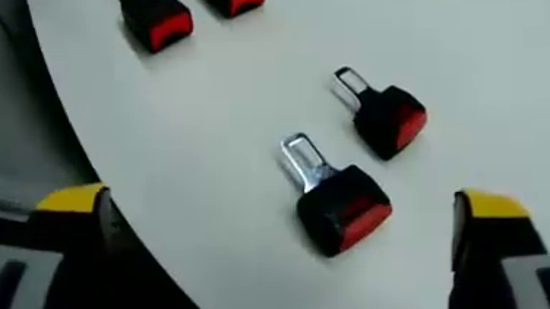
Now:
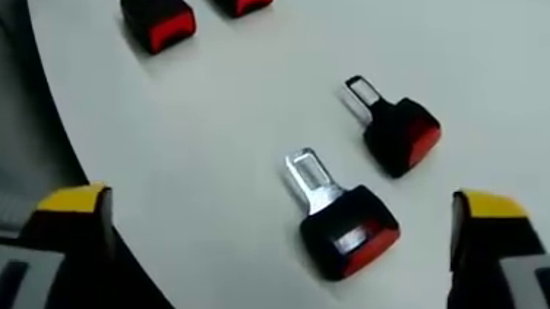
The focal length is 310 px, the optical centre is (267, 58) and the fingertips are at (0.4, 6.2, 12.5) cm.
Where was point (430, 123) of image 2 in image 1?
[416, 108]
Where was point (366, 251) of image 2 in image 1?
[359, 226]
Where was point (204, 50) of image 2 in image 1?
[201, 48]
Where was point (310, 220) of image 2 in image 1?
[306, 198]
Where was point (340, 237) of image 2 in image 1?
[335, 212]
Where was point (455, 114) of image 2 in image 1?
[443, 106]
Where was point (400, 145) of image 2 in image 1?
[388, 129]
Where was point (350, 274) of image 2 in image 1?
[345, 249]
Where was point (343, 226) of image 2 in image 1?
[336, 202]
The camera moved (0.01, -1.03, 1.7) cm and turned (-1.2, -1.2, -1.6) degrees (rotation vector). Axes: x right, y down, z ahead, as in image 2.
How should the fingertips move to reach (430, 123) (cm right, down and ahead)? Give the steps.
In image 1: (416, 108)
Lens distortion: too large to triangulate
Depth ≈ 20.1 cm
Right of the camera ≈ 12.0 cm
Down from the camera ≈ 4.8 cm
From the fingertips = (right, down, depth) - fingertips = (12.0, 4.8, 20.1) - (0.4, 6.2, 12.5) = (11.6, -1.4, 7.6) cm
Between the fingers? no
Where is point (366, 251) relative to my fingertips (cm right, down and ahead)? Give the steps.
In image 1: (359, 226)
Lens distortion: too large to triangulate
Depth ≈ 14.3 cm
Right of the camera ≈ 5.6 cm
Down from the camera ≈ 10.8 cm
From the fingertips = (right, down, depth) - fingertips = (5.6, 10.8, 14.3) - (0.4, 6.2, 12.5) = (5.2, 4.6, 1.8) cm
Between the fingers? no
